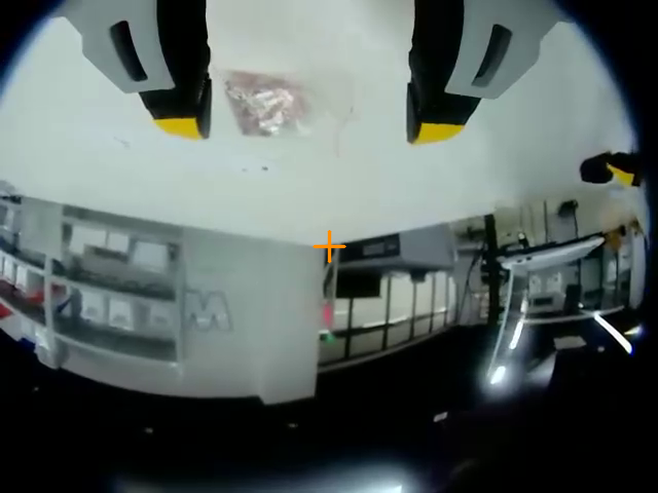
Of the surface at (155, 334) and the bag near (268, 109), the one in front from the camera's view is the bag near (268, 109).
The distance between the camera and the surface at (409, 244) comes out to 84.5in.
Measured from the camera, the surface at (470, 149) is 8.4in away.
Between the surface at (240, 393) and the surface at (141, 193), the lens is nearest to the surface at (141, 193).
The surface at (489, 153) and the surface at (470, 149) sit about 1.4in from each other.
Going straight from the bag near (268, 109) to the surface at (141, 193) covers 18.8in.
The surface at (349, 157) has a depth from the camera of 11.3in.
